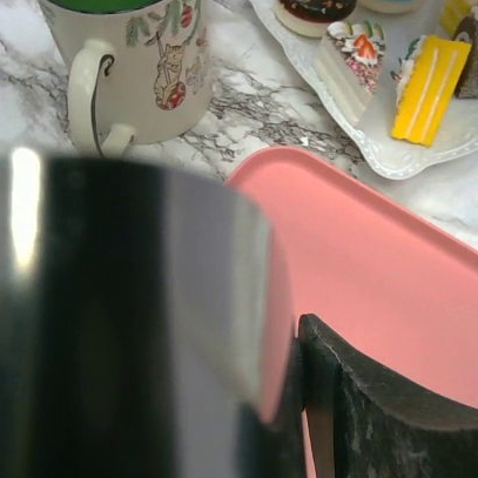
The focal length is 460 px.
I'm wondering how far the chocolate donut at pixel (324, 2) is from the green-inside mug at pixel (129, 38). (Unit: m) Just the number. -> 0.180
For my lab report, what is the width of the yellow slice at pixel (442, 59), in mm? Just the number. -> 32
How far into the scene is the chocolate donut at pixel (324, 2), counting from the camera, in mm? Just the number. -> 358
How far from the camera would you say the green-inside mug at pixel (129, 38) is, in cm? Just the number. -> 26.0
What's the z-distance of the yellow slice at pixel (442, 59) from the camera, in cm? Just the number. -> 31.6
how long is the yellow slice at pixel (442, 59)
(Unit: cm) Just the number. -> 6.9
